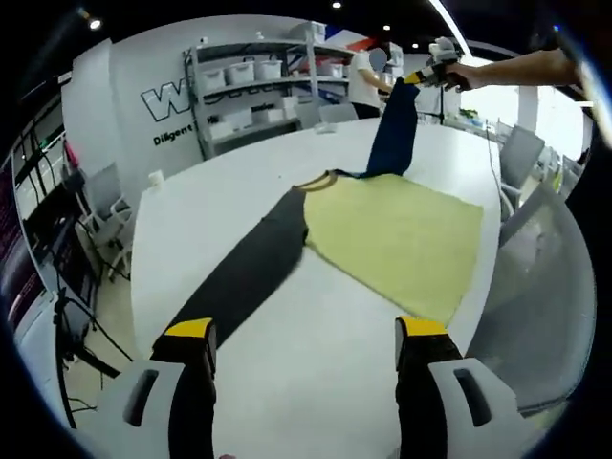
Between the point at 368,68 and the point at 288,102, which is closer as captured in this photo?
the point at 368,68

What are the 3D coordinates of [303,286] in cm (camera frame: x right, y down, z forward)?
(-0.9, 8.1, 27.9)

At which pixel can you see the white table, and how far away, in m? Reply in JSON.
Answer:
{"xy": [191, 220], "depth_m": 0.457}

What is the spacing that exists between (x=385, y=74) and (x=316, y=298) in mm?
4551

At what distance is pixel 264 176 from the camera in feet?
2.032

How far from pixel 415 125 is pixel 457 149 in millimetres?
606

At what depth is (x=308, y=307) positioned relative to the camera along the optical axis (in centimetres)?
25.1

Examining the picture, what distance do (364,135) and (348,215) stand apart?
0.807 metres

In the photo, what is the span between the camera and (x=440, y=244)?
12.18 inches

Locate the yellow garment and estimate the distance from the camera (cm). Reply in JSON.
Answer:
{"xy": [401, 234], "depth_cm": 34.2}

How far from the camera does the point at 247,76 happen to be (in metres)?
1.672

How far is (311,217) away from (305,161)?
37.5 centimetres

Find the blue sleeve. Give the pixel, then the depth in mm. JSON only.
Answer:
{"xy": [393, 133], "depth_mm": 488}

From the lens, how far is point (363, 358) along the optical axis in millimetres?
187

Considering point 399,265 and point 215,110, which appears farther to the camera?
point 215,110

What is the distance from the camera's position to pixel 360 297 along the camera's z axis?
25.4 centimetres

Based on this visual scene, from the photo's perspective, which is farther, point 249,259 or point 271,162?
point 271,162

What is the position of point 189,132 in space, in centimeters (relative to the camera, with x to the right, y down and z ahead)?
(-151.3, -121.2, 202.3)

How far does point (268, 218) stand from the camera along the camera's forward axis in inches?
16.42

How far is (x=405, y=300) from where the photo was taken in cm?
23.8
